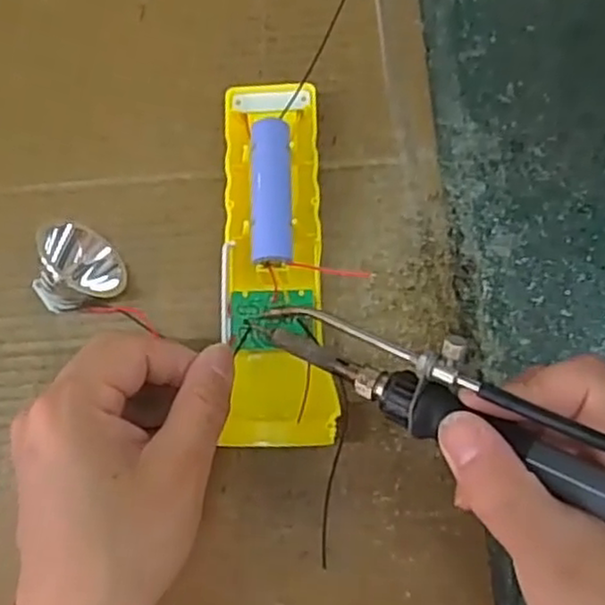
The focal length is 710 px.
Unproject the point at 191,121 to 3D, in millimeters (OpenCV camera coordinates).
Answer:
(-53, -87, 334)

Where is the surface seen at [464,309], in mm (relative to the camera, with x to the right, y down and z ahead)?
(73, 3, 324)

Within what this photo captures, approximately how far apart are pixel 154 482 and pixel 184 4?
22.7 centimetres

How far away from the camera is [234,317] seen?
29.8 cm

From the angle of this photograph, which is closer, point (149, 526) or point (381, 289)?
point (149, 526)

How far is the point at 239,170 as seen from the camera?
312 mm

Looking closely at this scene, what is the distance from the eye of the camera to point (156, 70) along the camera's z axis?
1.105ft

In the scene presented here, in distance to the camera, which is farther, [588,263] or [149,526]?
[588,263]

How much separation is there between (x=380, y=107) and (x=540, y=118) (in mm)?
76

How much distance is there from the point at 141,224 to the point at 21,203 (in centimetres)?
5.8

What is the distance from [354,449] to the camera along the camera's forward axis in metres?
0.315

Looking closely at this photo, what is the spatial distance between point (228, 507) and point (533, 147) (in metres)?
0.215

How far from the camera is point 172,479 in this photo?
24.3 cm

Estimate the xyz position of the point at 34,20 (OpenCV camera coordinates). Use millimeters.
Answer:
(-133, -140, 340)

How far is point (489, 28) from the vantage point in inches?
13.27

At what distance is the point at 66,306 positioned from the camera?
12.23 inches

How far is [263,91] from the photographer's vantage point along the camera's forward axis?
12.58 inches

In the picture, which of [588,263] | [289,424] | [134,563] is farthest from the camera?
[588,263]

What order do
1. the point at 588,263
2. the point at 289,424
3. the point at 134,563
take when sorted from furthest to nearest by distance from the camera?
the point at 588,263 > the point at 289,424 > the point at 134,563

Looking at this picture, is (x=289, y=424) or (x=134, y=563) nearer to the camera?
(x=134, y=563)

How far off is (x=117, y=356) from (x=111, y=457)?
36 millimetres

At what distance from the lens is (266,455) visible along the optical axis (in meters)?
0.314

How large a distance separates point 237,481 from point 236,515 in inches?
0.56
